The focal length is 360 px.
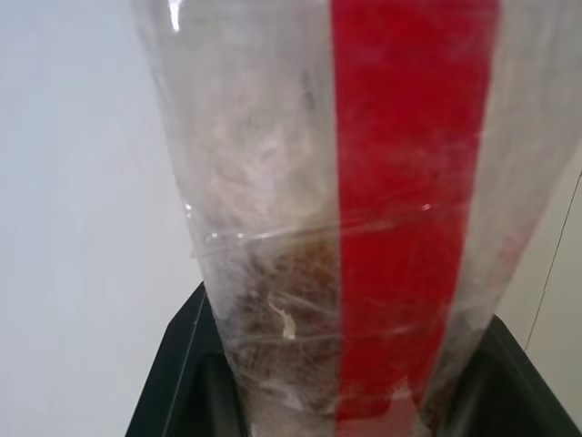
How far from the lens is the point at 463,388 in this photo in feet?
0.226

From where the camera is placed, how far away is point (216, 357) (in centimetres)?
6.4

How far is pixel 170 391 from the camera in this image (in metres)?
0.059

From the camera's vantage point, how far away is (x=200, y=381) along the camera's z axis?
63mm
